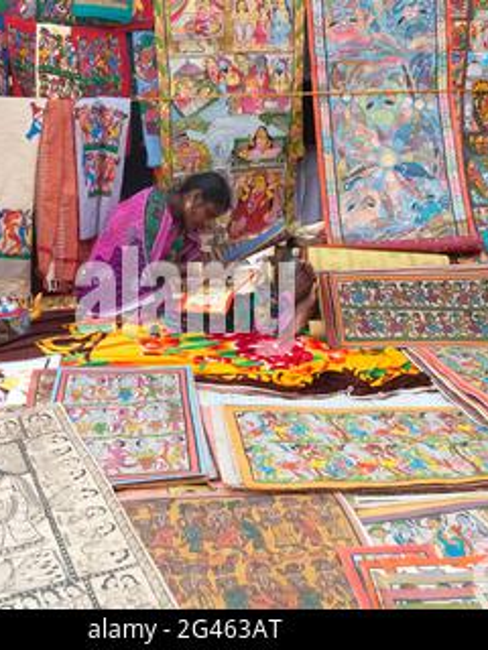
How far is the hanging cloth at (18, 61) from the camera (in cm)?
320.5
